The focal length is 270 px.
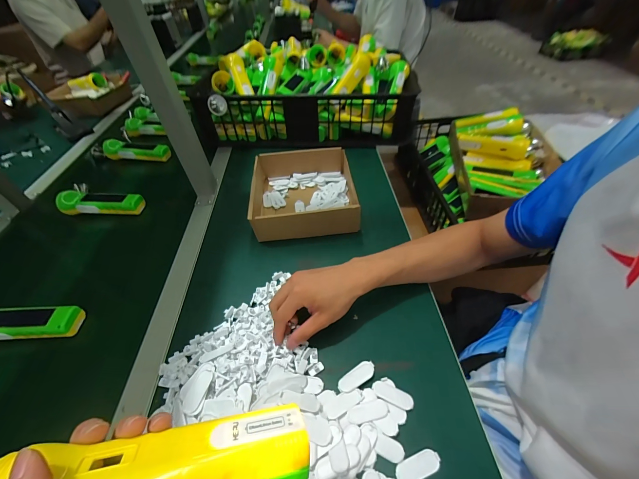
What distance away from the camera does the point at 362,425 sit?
0.313 m

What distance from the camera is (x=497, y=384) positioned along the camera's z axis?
0.375 metres

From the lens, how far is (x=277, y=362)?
0.358 m

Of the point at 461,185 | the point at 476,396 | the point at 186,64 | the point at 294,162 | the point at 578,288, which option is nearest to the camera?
the point at 578,288

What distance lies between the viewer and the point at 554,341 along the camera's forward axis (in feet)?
0.966

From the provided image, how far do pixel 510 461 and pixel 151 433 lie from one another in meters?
0.420

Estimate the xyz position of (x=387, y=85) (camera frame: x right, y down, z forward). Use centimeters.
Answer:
(19.6, -44.2, 78.5)

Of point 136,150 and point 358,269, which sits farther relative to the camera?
point 136,150

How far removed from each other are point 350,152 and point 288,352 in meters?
0.546

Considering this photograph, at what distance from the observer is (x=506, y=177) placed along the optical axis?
68.0cm

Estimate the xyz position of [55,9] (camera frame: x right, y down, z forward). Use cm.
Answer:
(-135.6, -118.4, 141.0)

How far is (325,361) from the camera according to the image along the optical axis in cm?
36.9

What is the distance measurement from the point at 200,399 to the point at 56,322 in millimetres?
266

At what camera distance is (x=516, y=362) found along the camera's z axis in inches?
14.29

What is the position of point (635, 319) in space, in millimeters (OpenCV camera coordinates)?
(254, 64, 220)

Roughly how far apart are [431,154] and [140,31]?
870mm

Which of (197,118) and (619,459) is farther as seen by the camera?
(197,118)

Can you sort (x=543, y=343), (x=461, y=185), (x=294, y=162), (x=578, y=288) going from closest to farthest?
(x=578, y=288)
(x=543, y=343)
(x=294, y=162)
(x=461, y=185)

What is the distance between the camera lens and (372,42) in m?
0.898

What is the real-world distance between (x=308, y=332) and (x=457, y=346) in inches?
10.37

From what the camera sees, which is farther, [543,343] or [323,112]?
[323,112]

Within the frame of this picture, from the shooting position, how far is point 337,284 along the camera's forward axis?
0.359 metres

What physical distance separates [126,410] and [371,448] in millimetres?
300
